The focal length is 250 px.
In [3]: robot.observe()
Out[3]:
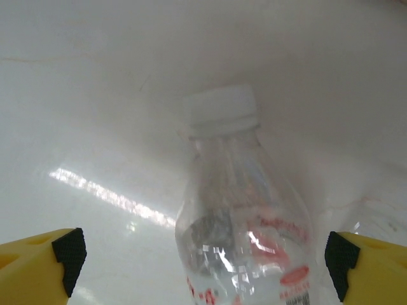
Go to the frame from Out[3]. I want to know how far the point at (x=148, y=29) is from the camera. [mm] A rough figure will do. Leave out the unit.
139
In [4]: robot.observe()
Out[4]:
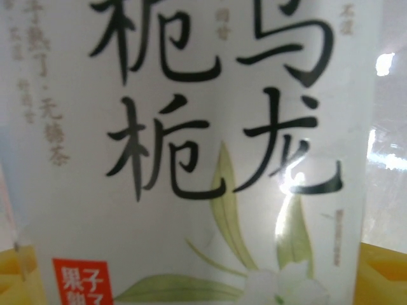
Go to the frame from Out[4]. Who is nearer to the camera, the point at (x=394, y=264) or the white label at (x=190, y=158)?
white label at (x=190, y=158)
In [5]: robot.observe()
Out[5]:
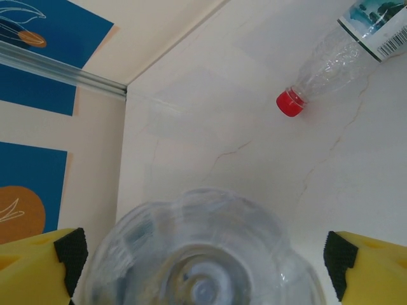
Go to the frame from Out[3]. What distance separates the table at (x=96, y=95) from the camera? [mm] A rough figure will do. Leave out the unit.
148
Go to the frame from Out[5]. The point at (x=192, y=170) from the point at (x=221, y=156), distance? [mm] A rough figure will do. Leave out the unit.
75
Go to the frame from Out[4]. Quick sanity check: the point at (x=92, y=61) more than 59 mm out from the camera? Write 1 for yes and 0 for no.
0
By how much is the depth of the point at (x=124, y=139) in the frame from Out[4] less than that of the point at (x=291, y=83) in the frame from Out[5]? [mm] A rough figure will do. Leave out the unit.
296
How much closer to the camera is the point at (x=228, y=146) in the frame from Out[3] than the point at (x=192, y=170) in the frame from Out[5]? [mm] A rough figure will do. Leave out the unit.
312
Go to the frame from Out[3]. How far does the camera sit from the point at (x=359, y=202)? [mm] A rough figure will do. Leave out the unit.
153
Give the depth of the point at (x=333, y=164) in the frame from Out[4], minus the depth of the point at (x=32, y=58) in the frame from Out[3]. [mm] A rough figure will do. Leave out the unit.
-109
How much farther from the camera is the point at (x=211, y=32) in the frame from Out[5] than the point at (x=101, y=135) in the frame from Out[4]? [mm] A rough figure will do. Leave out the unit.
453
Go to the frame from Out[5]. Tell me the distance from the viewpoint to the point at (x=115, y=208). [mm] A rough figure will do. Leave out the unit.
767
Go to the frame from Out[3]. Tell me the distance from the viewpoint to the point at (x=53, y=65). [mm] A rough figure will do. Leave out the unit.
146
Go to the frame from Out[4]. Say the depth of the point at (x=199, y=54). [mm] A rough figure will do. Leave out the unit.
33
